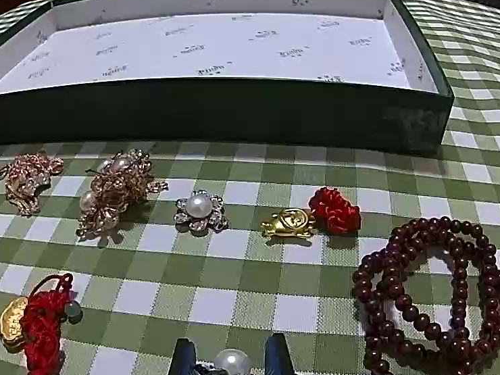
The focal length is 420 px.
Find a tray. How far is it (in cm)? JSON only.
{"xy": [325, 62], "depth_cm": 25.5}
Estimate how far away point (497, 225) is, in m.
0.157
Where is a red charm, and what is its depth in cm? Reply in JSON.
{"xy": [340, 218], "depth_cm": 15.1}
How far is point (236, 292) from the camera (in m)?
0.147
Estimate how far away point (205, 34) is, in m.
0.301
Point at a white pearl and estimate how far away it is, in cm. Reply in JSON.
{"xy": [234, 361], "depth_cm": 11.9}
